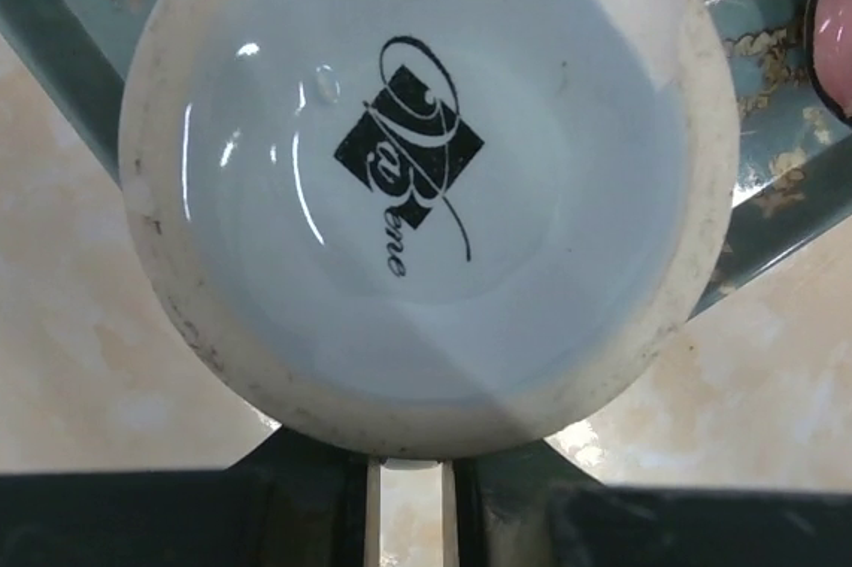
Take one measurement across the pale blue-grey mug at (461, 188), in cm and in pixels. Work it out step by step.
Physical span ≈ 7.3 cm
Opposite edges: (123, 188), (730, 188)
Span in pixels = 730 - 123 = 607 px
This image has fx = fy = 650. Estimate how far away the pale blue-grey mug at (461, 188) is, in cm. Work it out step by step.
Depth = focal length · physical span / span in pixels = 650 · 7.3 / 607 = 7.8 cm
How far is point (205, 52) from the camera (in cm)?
7.6
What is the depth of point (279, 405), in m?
0.08
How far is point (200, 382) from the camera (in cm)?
17.7
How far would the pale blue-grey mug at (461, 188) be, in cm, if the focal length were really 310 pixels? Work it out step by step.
Depth = focal length · physical span / span in pixels = 310 · 7.3 / 607 = 3.7 cm
